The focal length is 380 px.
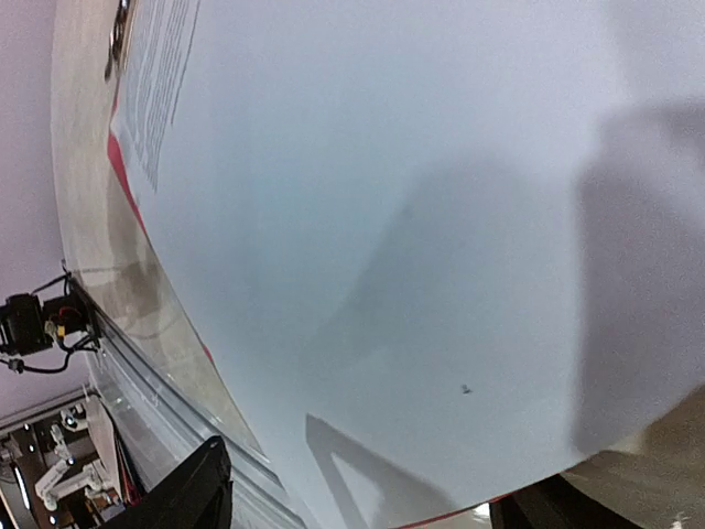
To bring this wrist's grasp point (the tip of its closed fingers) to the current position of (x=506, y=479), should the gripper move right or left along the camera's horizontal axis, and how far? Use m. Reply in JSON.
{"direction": "right", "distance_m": 0.037}

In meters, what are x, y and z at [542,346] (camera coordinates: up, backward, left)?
(-0.018, -0.072, -0.040)

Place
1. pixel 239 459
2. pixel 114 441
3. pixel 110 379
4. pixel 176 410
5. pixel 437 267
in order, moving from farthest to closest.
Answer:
pixel 114 441 > pixel 110 379 > pixel 176 410 > pixel 239 459 > pixel 437 267

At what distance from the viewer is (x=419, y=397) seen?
98 mm

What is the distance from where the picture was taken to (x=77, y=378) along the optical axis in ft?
2.147

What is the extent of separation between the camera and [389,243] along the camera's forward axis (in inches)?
3.69

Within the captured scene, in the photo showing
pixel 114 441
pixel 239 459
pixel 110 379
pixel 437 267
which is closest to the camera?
pixel 437 267

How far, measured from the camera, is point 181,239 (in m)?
0.167

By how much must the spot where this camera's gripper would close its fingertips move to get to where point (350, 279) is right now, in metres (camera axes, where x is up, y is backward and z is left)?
(0.048, -0.012, 0.002)

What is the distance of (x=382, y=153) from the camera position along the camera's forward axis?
8.8 cm

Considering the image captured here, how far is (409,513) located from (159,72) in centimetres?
21.6

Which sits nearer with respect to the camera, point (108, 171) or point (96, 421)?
point (108, 171)

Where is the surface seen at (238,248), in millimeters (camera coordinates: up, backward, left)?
(6, -135, 43)

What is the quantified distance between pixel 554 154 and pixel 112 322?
0.418 m

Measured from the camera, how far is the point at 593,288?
6.3cm

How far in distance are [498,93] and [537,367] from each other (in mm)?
58

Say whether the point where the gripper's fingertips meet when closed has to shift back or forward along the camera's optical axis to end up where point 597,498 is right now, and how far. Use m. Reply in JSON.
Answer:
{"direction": "back", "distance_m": 0.019}

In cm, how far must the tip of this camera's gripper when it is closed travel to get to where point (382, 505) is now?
4.5

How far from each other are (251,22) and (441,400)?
127 mm

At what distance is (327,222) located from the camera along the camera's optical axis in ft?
0.344

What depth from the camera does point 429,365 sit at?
9.3 cm

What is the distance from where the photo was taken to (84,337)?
462 millimetres

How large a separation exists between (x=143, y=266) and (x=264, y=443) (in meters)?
0.141

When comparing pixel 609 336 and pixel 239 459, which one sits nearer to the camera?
pixel 609 336

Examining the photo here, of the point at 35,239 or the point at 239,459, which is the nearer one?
the point at 239,459

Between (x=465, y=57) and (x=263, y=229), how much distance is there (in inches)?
3.24

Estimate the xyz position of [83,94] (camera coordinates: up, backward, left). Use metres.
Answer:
(0.162, -0.270, 0.260)
